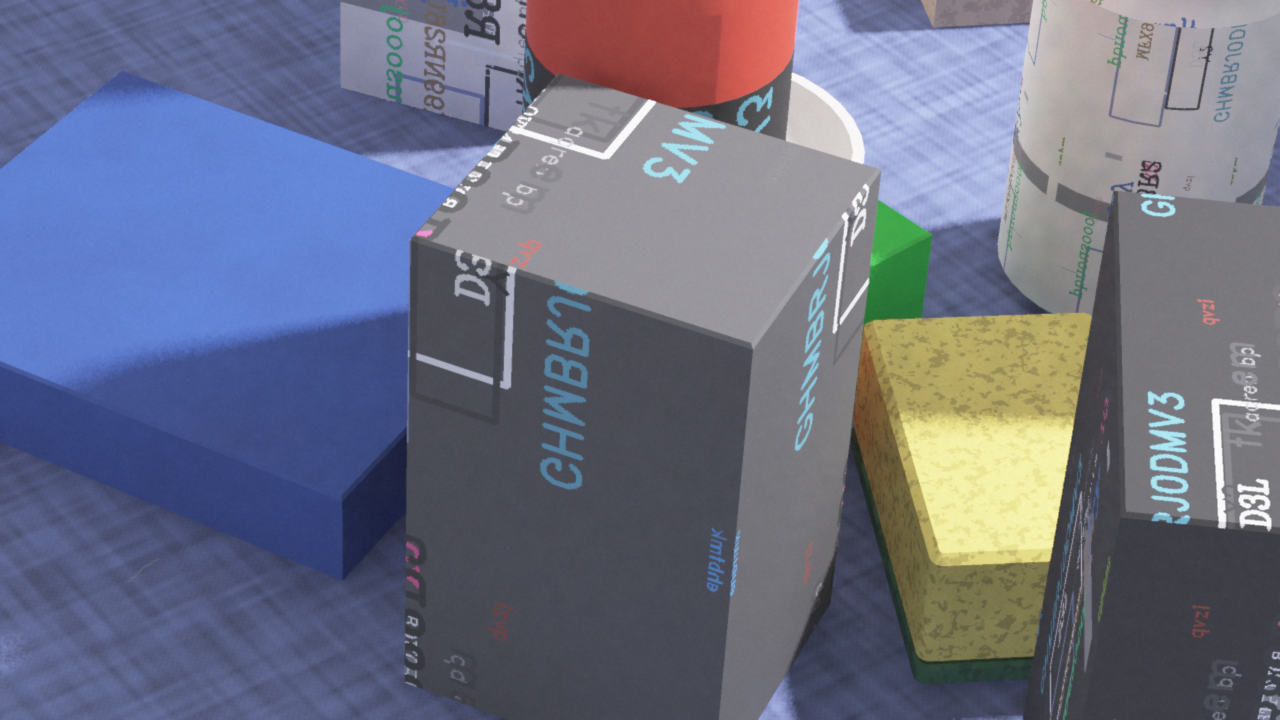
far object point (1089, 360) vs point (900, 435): Point (900, 435)
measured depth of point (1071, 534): 65.4 centimeters
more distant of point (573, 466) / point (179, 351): Point (179, 351)
